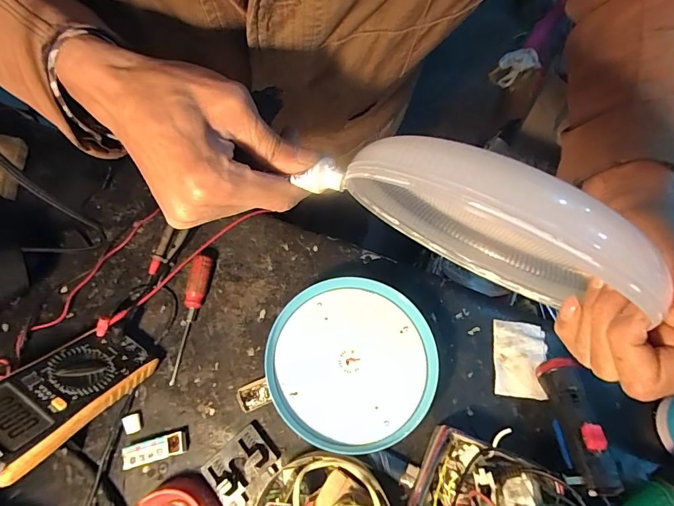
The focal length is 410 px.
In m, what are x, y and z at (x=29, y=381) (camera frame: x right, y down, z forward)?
(-0.293, 0.122, 0.395)

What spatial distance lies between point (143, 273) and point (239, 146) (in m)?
0.36

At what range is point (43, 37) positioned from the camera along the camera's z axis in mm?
238

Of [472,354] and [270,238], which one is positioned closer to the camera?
[472,354]

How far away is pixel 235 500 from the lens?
433 millimetres

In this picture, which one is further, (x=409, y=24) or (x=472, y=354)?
(x=472, y=354)

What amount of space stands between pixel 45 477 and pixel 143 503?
13.2 cm

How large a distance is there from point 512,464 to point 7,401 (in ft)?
1.60

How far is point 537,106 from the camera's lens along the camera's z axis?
3.415ft

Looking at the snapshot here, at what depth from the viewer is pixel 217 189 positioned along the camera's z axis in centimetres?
22.9

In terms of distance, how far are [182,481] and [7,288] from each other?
278 mm

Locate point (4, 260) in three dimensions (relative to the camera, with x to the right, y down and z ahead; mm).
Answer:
(-357, 8, 444)

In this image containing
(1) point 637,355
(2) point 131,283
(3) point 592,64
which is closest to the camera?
(1) point 637,355

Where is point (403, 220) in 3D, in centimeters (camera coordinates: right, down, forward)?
(5.3, -2.5, 32.7)

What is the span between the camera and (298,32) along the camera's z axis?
0.919 ft

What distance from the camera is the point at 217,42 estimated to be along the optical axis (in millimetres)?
316

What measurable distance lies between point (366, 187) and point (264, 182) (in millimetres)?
79

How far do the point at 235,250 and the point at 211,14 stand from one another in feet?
1.02

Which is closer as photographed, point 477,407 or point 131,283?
point 477,407

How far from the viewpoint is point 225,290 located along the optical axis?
52.7cm

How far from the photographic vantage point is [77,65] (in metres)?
0.24

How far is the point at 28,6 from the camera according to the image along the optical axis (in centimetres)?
24.3

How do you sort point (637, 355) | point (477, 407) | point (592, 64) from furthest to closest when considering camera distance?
point (477, 407) > point (592, 64) > point (637, 355)
